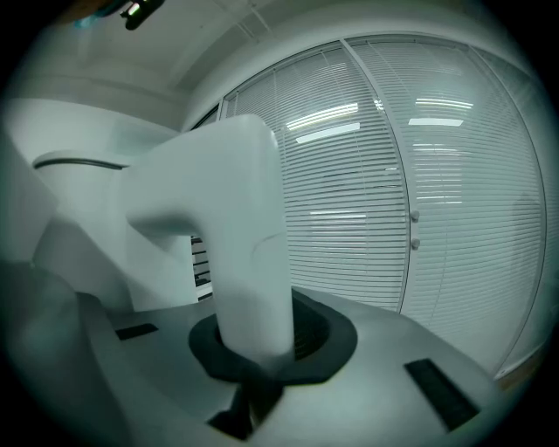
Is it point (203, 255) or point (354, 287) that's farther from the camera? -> point (203, 255)
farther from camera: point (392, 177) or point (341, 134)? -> point (341, 134)
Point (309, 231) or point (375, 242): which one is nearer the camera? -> point (375, 242)
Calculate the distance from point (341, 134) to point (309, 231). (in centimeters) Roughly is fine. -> 49
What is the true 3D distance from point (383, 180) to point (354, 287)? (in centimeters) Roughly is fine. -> 47
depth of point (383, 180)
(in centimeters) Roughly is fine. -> 44
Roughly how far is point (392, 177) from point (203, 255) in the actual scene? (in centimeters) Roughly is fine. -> 256
